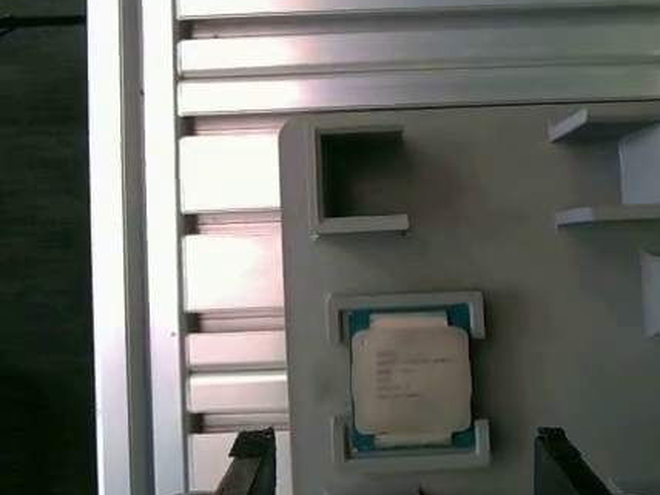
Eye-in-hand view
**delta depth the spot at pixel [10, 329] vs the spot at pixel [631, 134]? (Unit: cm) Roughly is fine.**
About 90 centimeters

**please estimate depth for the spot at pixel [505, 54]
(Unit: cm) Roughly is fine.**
About 24 centimeters

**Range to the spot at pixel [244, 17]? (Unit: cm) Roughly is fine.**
About 25 centimeters

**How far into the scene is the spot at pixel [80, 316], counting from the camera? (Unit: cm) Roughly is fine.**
About 112 centimeters

